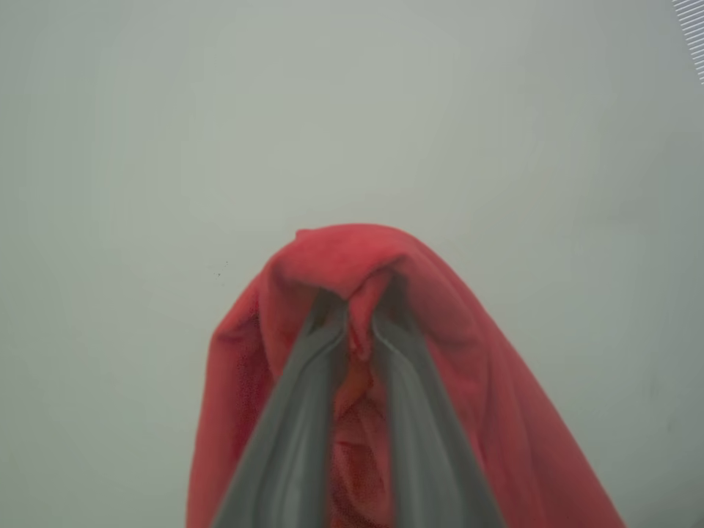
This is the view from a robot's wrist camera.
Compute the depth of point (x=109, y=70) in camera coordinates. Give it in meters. 0.462 meters
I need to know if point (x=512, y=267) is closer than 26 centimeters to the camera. no
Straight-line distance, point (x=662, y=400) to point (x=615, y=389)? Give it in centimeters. 10.7 centimeters
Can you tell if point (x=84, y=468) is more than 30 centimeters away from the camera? yes
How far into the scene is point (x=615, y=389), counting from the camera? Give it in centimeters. 58.8 centimeters
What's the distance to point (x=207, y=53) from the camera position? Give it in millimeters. 483 millimeters
